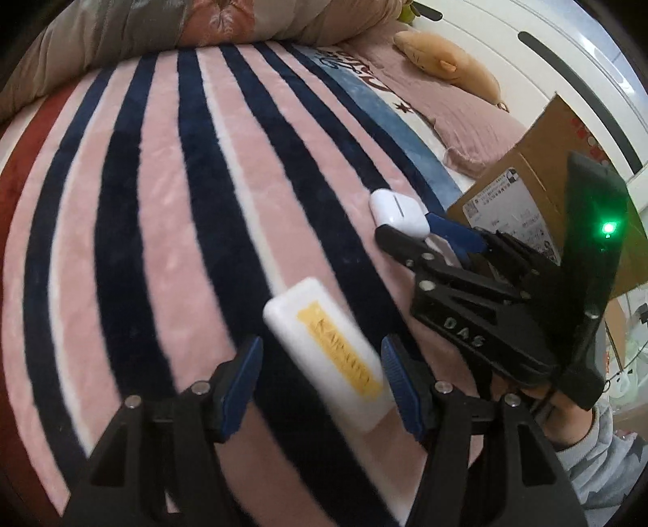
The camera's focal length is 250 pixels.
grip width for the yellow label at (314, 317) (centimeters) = 1.2
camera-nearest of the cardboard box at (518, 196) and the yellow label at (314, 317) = yellow label
